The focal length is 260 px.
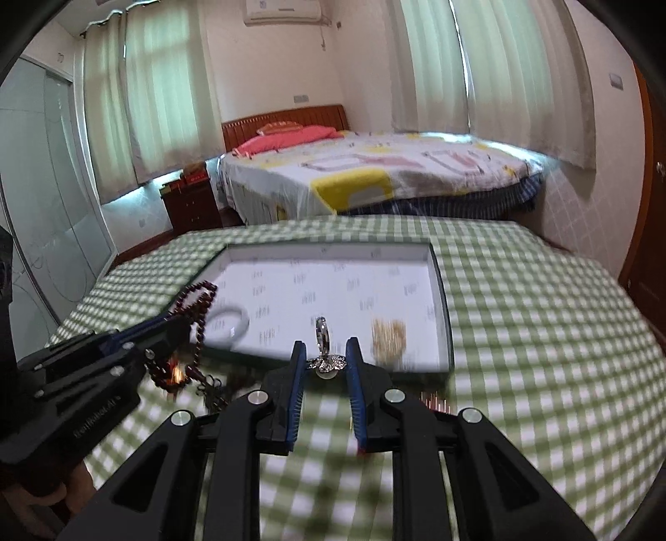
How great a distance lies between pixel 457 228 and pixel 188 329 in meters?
0.507

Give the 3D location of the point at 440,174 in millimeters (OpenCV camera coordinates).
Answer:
(370, -356, 698)

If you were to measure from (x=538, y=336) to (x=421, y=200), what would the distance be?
22.67 inches

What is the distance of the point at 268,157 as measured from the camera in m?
1.365

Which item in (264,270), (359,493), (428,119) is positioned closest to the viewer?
(359,493)

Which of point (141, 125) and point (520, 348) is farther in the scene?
point (141, 125)

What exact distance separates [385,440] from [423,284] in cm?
27.1

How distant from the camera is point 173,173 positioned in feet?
6.465

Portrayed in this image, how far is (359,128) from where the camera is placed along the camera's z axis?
2406 mm

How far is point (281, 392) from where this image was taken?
0.085m

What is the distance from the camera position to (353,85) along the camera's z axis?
2.102 metres

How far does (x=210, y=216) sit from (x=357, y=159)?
1705 mm

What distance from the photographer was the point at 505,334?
0.722 ft

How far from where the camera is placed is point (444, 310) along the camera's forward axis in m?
0.225

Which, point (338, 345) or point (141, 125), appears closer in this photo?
point (338, 345)

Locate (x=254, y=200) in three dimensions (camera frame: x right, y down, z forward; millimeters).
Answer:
(-305, -377, 1051)

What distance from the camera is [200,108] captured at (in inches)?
68.11
